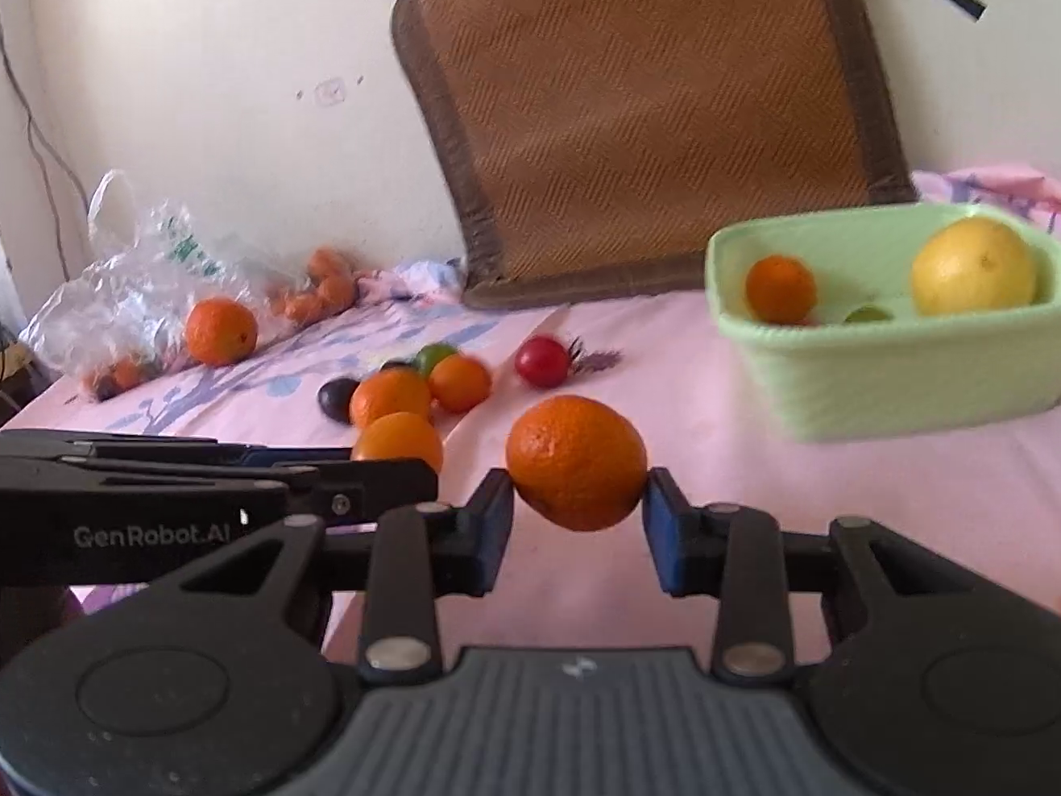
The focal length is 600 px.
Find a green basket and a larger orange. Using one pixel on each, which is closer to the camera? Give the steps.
Green basket: pixel (911, 378), depth: about 18.3 cm
Larger orange: pixel (578, 462), depth: about 12.7 cm
Depths: 12.7 < 18.3
Closer: larger orange
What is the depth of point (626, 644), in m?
0.152
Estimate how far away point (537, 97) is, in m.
0.472
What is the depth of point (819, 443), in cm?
21.2
